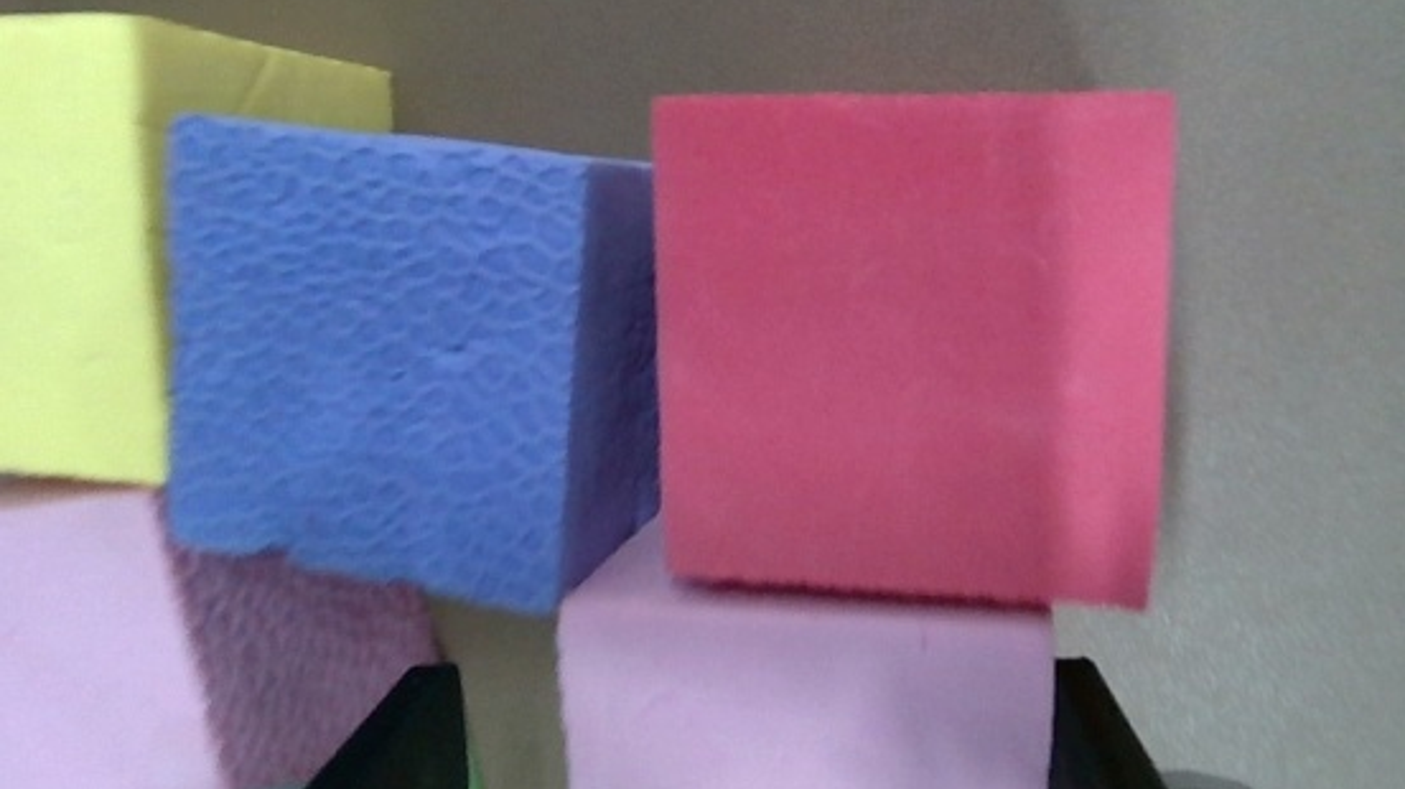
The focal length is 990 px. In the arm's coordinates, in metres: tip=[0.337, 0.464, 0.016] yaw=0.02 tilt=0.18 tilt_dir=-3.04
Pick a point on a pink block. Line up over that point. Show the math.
Pink block: pixel (912, 286)
Spot straight below the gripper: (755, 673)
Gap right in the image: about 0.029 m
Gap up in the image: about 0.069 m
Image right, in the arm's axes = (cos(yaw), sin(yaw)) = (cos(0.02), sin(0.02)) = (1.000, 0.020)
Image up, in the arm's axes = (-sin(yaw), cos(yaw)) = (-0.020, 1.000)
Move = gap right * image right + gap up * image up = 0.029 * (1.000, 0.020) + 0.069 * (-0.020, 1.000) = (0.028, 0.070) m
New position = tip + move = (0.337, 0.464) + (0.028, 0.070) = (0.365, 0.534) m
Length of the move = sqrt(0.028^2 + 0.070^2) = 0.075 m
Already lined up (within 0.02 m)? 0.075 >= 0.02, so no
